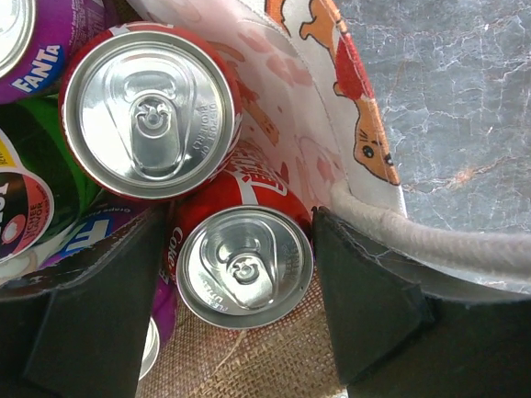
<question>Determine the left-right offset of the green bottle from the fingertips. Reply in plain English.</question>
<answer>The side offset from the fingertips to the green bottle works out to 7.1cm to the left.</answer>
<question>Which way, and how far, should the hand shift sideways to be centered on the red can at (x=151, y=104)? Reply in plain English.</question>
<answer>Seen from the wrist camera, the red can at (x=151, y=104) is offset from the fingertips by 2.7cm to the left.</answer>
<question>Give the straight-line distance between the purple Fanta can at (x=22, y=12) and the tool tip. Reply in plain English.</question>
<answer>The purple Fanta can at (x=22, y=12) is located 10.2cm from the end effector's fingertips.</answer>
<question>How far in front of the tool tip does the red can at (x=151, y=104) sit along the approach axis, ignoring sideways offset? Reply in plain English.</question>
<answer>Along the gripper's pointing direction, the red can at (x=151, y=104) lies ahead of the fingertips by 0.9cm.</answer>
